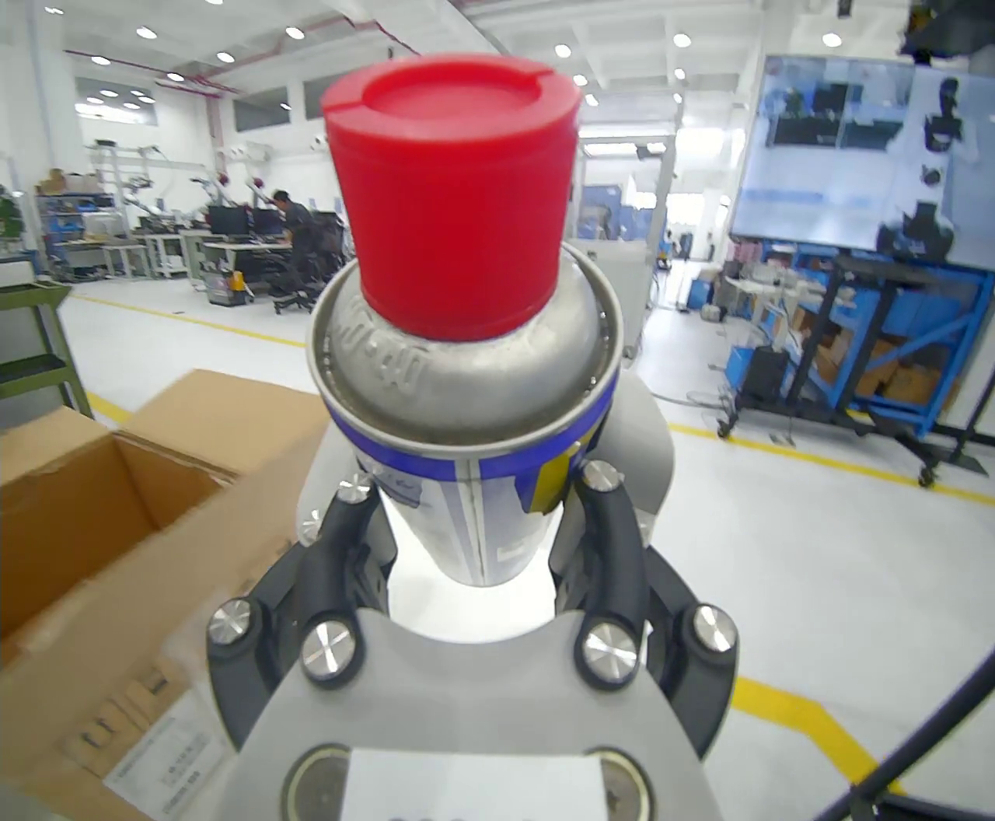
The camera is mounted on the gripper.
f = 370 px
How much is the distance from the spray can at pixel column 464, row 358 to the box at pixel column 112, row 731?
Roughly 12.4 inches.
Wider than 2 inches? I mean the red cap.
No.
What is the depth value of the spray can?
Roughly 2.3 inches.
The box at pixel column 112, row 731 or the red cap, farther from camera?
The box.
